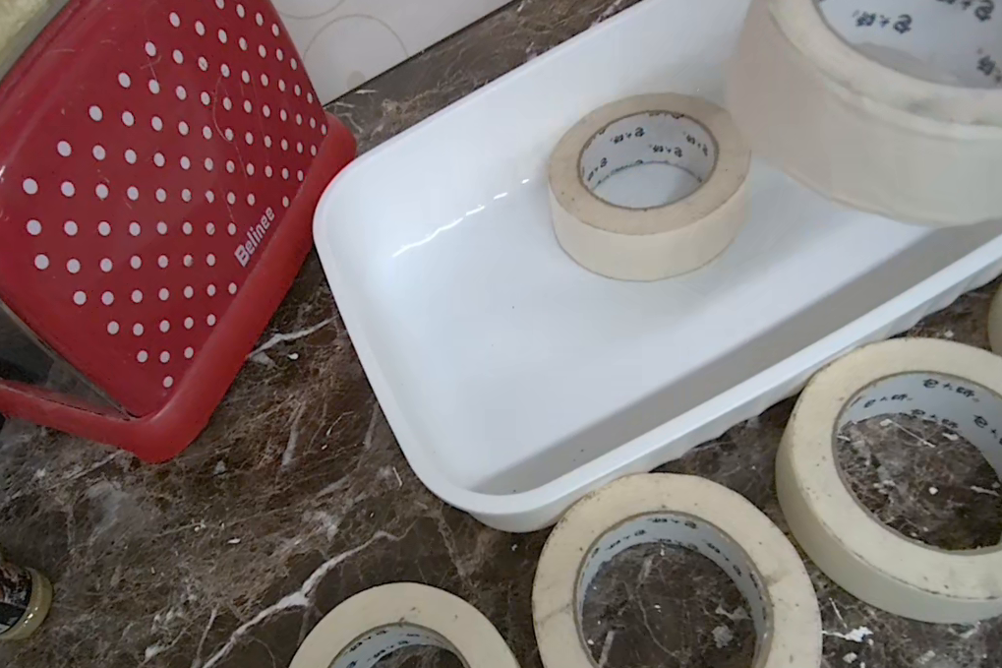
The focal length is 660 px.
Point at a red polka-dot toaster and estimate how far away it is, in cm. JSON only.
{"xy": [148, 157], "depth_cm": 34.8}
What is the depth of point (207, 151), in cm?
38.0
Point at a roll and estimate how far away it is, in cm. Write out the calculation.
Position in the image: (948, 383)
Endpoints: (888, 610), (994, 356)
Span in the image = √((994 - 888)² + (610 - 356)²) = 275 px
Real span ≈ 11.8 cm
Depth = focal length · real span / span in the image = 660 · 11.8 / 275 = 28.3 cm
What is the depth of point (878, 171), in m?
0.207
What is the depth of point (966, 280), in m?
0.287
